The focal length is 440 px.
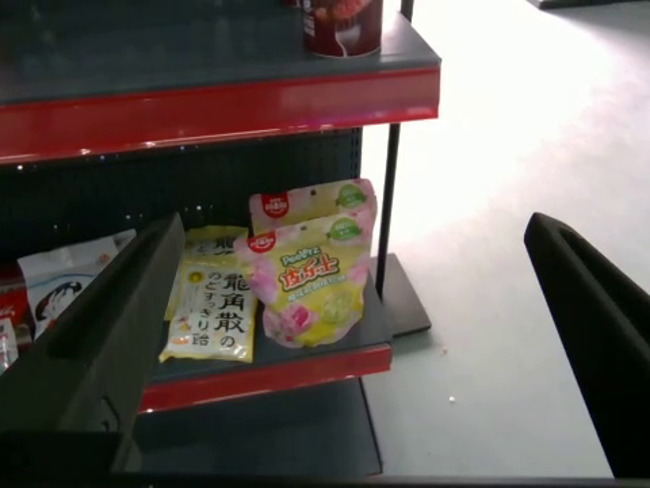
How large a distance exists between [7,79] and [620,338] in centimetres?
41.9

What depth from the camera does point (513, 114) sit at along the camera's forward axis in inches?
90.45

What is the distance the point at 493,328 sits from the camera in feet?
4.508

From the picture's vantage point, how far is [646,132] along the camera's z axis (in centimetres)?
220.5

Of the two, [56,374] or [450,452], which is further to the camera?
[450,452]

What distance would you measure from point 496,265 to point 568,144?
0.951 m

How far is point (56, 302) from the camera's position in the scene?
659 millimetres

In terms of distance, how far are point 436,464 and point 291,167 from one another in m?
0.801

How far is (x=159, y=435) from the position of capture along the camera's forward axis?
1.003m

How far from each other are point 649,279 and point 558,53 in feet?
6.097

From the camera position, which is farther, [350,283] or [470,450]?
[470,450]

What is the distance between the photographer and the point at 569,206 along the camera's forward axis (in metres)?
1.825

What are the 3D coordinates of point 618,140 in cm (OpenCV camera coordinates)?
(139.8, -49.6, 215.6)

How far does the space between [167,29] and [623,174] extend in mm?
2133

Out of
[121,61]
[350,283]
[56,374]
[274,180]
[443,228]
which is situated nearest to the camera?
[56,374]

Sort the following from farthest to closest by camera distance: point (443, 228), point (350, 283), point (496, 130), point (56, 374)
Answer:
1. point (496, 130)
2. point (443, 228)
3. point (350, 283)
4. point (56, 374)

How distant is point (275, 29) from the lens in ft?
1.360

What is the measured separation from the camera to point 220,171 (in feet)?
2.553

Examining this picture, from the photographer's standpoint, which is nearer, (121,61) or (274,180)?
(121,61)

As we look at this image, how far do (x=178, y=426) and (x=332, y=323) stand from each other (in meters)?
0.585

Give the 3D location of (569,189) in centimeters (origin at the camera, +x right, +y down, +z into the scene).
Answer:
(102.7, -23.1, 189.9)

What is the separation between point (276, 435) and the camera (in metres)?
1.012

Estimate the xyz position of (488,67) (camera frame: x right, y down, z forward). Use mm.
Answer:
(970, -1056, 2682)
